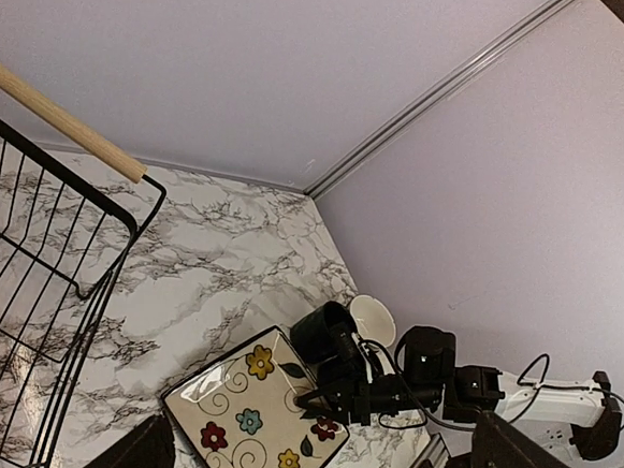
1. dist the small white bowl at (x=374, y=317) to the wooden handle at (x=59, y=115)? (Unit: cm) Digits only.
65.2
2. Is it more than 51 centimeters from the camera to the wooden handle at (x=59, y=115)? Return a boolean.
false
3. please estimate depth for the small white bowl at (x=374, y=317)
(Unit: cm) Digits only.
72.9
